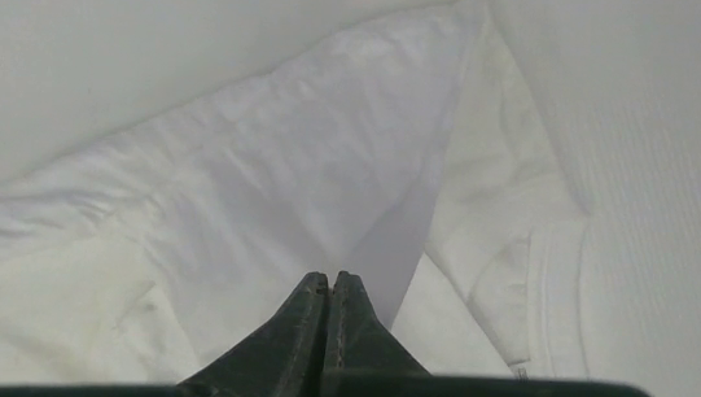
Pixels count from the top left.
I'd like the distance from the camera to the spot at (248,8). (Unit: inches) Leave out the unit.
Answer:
11.7
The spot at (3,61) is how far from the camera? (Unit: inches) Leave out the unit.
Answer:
12.4
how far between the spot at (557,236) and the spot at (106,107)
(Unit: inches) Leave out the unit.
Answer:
10.0
